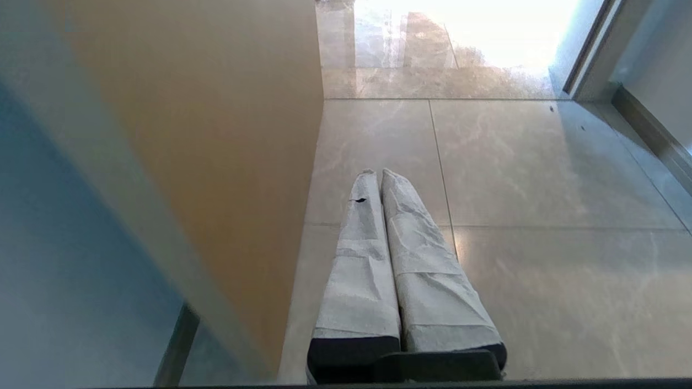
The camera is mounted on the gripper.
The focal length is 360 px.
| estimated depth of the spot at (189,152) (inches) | 13.8 |
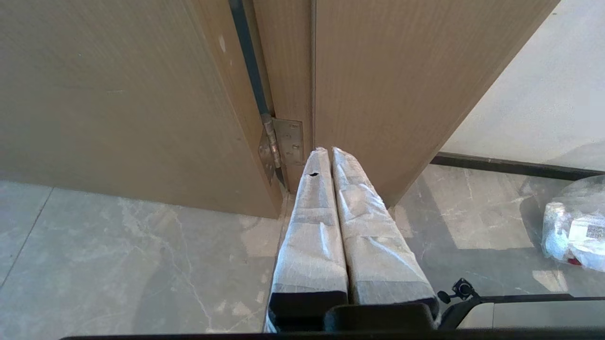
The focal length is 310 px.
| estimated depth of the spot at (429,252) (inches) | 27.7 |
